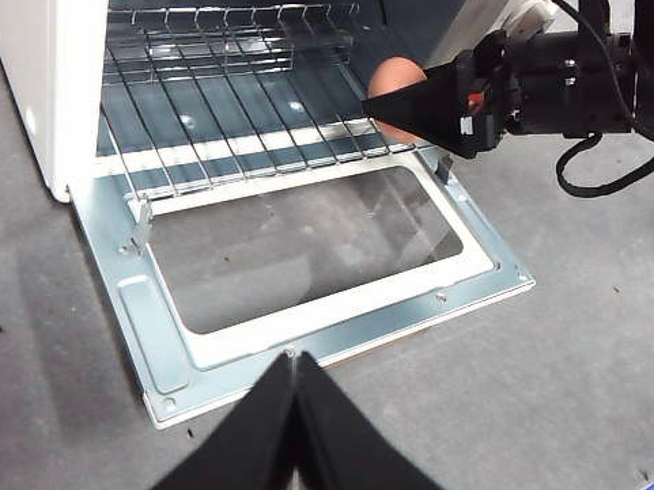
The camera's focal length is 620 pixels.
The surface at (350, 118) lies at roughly 517 millimetres from the camera.
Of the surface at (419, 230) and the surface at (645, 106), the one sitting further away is the surface at (419, 230).
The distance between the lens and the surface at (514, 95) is 371 millimetres.
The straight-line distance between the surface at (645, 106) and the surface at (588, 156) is 346 millimetres.
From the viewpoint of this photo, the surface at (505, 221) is 557 millimetres away.
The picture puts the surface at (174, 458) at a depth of 344 millimetres.
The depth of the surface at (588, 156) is 662 millimetres.
